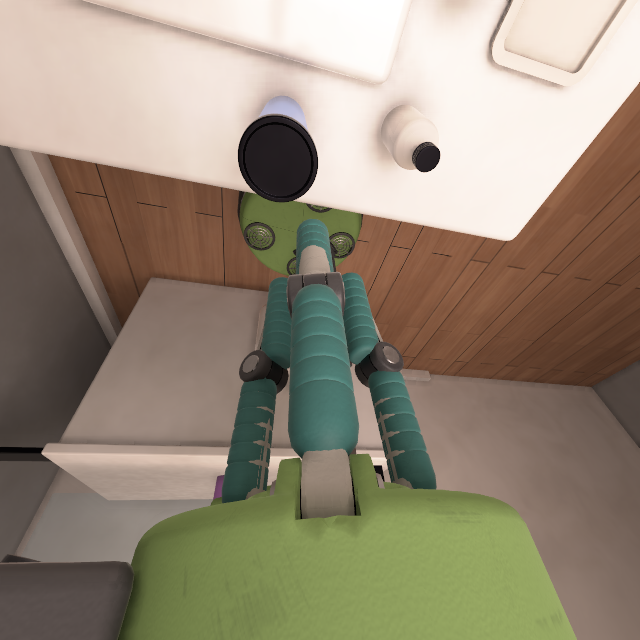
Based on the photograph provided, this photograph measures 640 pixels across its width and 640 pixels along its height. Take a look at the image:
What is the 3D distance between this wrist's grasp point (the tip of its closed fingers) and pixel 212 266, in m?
1.656

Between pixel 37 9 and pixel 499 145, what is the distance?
0.596 metres

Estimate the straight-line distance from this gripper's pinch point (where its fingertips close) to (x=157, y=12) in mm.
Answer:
387

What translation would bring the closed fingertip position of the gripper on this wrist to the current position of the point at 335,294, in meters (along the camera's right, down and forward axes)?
(0.006, 0.010, -0.054)

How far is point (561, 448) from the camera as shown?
2.404 meters

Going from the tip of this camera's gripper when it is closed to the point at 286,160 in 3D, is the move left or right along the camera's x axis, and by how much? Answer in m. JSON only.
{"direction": "left", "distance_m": 0.032}

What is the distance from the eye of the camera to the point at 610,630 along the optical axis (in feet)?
5.350

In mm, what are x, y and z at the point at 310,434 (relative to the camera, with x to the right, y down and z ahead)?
(-2, 20, 49)

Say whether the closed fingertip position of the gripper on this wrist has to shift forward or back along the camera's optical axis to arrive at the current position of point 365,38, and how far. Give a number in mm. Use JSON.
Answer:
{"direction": "forward", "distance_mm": 188}

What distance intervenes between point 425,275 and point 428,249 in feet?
0.633

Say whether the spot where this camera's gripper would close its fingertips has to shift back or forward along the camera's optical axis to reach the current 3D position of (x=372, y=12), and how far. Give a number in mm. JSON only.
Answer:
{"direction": "forward", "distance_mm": 173}

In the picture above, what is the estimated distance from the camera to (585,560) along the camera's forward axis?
1853mm

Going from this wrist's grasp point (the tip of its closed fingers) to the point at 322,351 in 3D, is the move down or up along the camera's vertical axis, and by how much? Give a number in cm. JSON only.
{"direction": "down", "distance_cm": 2.3}

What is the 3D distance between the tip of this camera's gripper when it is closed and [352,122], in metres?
0.376

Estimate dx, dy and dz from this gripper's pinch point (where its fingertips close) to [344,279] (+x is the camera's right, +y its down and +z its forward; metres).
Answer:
(0.014, -0.003, 0.007)

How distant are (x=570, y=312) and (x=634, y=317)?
0.575 m

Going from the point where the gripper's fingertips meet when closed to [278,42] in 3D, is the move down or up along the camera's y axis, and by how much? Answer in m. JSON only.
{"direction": "up", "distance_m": 0.295}

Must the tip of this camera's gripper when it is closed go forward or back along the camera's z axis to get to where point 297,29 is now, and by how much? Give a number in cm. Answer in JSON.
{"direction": "forward", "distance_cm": 18.0}

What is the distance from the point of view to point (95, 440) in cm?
104.7

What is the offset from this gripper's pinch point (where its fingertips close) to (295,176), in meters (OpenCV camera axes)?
(-0.024, -0.134, 0.165)
